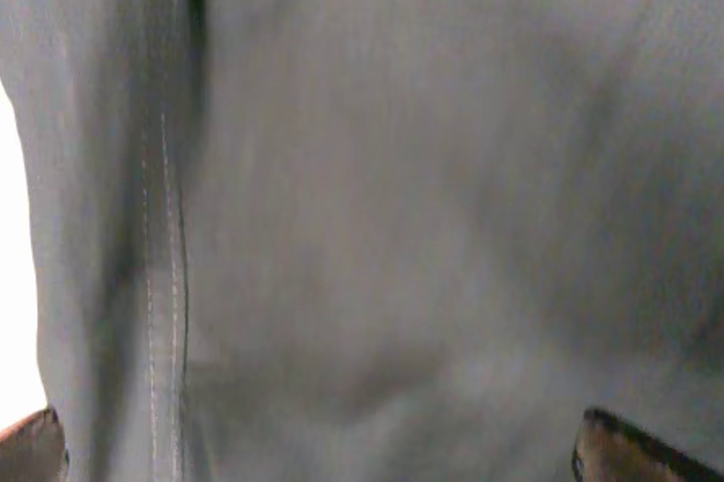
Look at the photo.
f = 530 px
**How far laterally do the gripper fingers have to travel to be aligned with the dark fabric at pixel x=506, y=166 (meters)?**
To line the gripper up with the dark fabric at pixel x=506, y=166, it needs to move 0.05 m right.

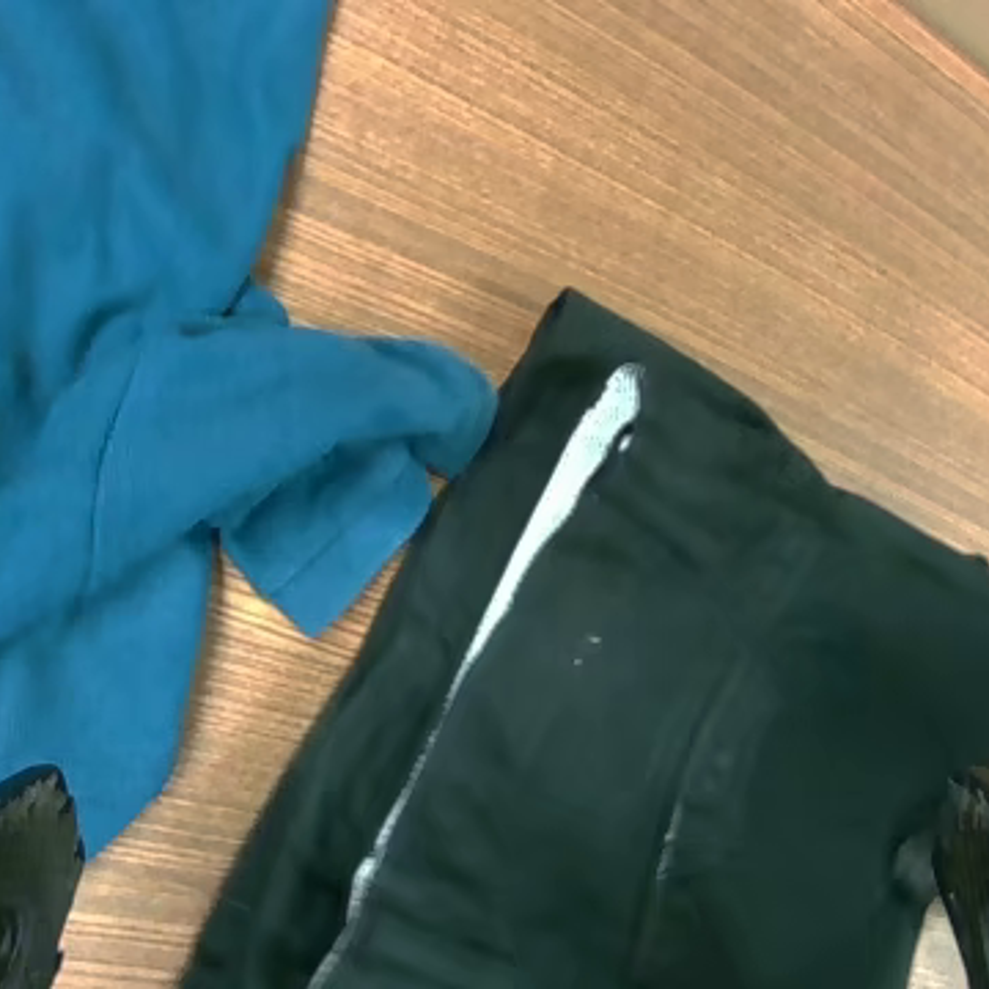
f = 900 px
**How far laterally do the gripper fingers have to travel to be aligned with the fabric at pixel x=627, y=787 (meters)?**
To line the gripper up with the fabric at pixel x=627, y=787, it needs to move 0.04 m right.

